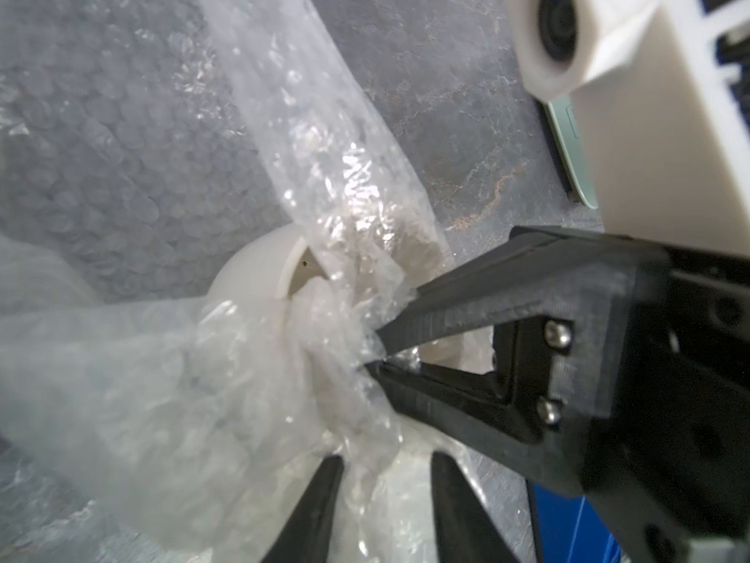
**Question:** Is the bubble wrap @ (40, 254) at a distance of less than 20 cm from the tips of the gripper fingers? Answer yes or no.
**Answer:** yes

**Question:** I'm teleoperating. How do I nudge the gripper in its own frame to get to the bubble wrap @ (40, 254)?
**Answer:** 13.1 cm left; 4.4 cm up; 4.9 cm forward

